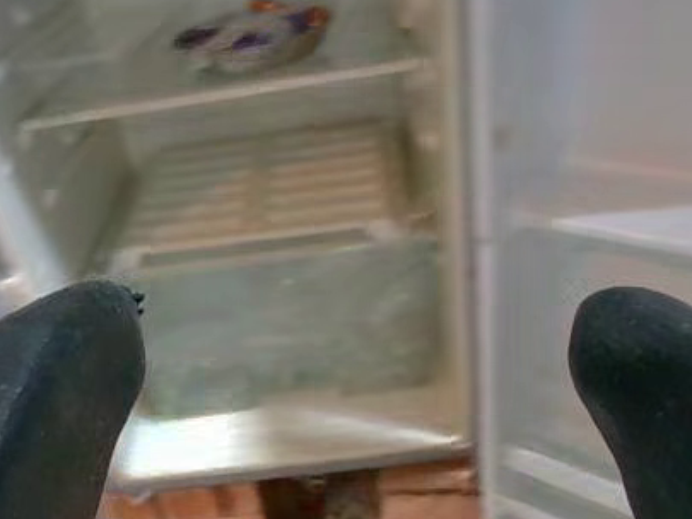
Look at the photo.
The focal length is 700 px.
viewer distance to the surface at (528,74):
42.4 cm
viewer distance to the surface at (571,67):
44.5 cm
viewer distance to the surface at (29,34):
68.6 cm
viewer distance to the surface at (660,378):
8.1 cm
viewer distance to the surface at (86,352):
7.8 cm
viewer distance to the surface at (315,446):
80.3 cm
